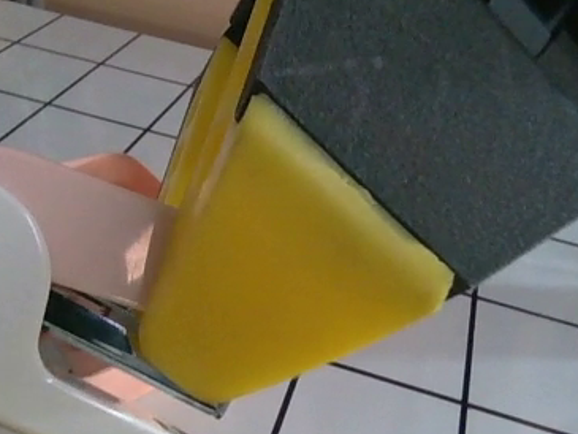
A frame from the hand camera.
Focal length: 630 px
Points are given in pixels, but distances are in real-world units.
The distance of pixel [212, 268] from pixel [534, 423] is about 34.4 cm.
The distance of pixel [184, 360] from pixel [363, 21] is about 4.7 cm.
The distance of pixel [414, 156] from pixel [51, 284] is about 5.1 cm.
